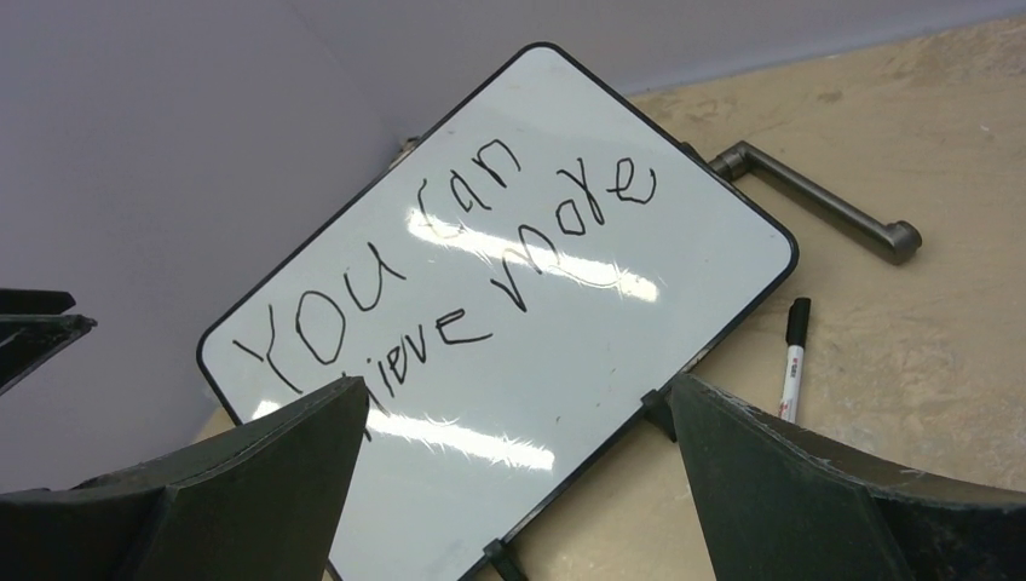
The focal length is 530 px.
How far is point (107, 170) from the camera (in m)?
0.679
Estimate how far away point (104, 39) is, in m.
0.672
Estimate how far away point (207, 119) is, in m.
0.771
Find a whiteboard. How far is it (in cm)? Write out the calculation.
Pixel: (543, 265)
Opposite edges: (369, 187), (601, 446)
Size in the image = √((601 - 369)² + (446 - 187)²) = 348 px
Actual size ≈ 29.1 cm
Depth = focal length × actual size / size in the image = 530 × 29.1 / 348 = 44.3 cm
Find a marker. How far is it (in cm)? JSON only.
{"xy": [802, 303], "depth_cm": 38.3}
